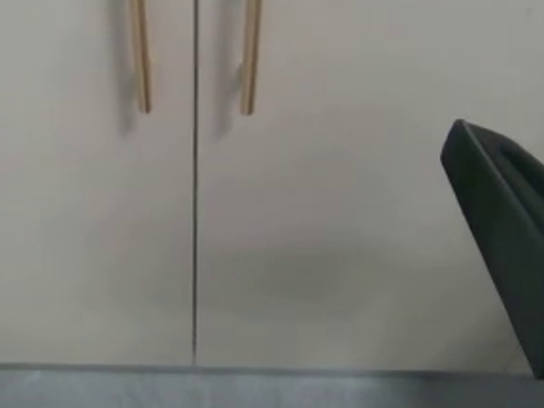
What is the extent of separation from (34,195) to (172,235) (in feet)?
0.43

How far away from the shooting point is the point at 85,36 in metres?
0.41

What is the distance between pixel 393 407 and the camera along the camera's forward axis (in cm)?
88.0

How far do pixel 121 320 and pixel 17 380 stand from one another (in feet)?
0.87

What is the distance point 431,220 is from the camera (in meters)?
0.59

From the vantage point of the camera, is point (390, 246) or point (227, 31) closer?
point (227, 31)

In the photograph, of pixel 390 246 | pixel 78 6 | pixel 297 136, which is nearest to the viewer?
pixel 78 6

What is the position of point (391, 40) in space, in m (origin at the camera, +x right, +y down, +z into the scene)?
(0.081, -0.114, 0.442)

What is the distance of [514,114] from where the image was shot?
50.6 centimetres

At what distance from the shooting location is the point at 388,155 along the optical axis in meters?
0.52

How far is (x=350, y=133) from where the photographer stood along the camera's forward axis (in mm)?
500

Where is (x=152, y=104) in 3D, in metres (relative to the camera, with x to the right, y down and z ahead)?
(-0.091, -0.075, 0.458)

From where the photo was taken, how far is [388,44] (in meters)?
0.44

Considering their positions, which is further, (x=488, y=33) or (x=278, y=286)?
(x=278, y=286)

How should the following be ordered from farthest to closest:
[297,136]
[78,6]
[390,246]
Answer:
[390,246] → [297,136] → [78,6]

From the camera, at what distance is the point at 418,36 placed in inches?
17.40

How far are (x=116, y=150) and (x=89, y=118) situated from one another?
1.49 inches

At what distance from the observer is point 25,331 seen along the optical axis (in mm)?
679

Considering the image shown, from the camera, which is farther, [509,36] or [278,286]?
[278,286]

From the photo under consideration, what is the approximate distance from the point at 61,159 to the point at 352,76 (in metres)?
0.24

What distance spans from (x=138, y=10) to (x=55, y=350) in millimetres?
481

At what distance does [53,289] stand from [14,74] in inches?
10.76

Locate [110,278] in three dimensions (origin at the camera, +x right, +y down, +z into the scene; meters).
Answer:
(-0.164, 0.075, 0.614)
